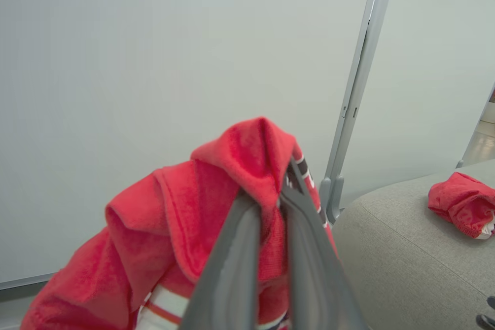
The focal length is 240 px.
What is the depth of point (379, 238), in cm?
49.2
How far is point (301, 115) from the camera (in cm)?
70.8
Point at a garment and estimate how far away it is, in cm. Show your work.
Pixel: (474, 206)
Endpoints: (462, 231), (485, 184)
Apparent size = sqrt((485 - 462)**2 + (231 - 184)**2) = 52 px
Physical size ~ 9.3 cm
Depth = focal length * physical size / apparent size = 240 * 9.3 / 52 = 42.9 cm
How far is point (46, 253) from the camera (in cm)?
51.3
